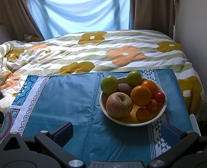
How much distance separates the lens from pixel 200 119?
2.321 feet

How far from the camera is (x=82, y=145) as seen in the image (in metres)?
0.34

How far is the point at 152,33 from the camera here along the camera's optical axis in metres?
1.29

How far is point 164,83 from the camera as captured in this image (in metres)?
0.48

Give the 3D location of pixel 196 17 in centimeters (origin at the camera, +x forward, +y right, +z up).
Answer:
(87.6, 77.3, 58.7)

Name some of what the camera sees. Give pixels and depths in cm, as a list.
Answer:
- blue patterned cloth (69, 103): 46.9 cm
- big brownish apple (119, 105): 34.5 cm
- red tomato (160, 96): 37.8 cm
- kiwi (124, 88): 43.4 cm
- white bowl (162, 110): 35.1 cm

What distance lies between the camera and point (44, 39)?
1.81 m

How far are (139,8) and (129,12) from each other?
19.6 centimetres

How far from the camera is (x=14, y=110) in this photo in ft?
1.53

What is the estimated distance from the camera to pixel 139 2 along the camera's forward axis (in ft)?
4.25

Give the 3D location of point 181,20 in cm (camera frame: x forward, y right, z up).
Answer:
(117.5, 79.8, 68.1)

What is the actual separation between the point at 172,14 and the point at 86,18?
1046mm

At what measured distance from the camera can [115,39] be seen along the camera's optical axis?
4.074ft

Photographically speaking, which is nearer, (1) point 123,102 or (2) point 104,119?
(1) point 123,102

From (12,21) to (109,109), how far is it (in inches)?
76.07

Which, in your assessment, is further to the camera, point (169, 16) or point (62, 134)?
point (169, 16)

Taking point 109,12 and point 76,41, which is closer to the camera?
point 76,41

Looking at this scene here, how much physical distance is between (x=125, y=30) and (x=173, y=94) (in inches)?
44.03
